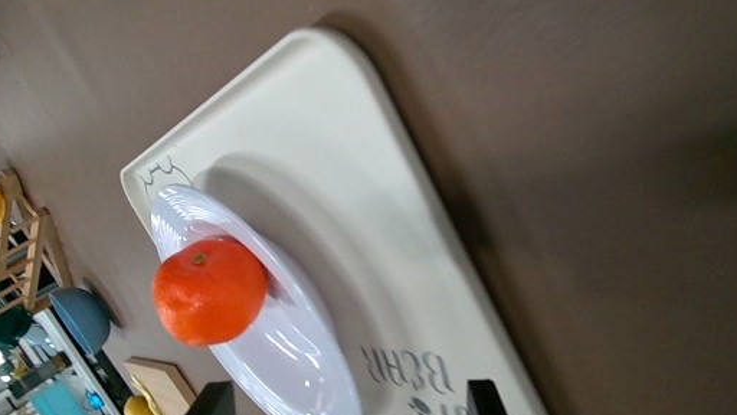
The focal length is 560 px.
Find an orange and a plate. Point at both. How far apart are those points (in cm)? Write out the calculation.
Orange: pixel (209, 287), depth ≈ 35.8 cm
Plate: pixel (287, 360), depth ≈ 43.6 cm
Difference in the image plane ≈ 7.9 cm
Depth difference = 43.6 − 35.8 = 7.8 cm
Straight-line distance = √(difference in the image plane² + depth difference²) = √(7.9² + 7.8²) = 11.1 cm
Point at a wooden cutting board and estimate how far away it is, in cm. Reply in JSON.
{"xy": [161, 378], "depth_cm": 86.0}
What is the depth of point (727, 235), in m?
0.17
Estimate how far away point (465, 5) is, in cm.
19.7
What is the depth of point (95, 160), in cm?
59.7
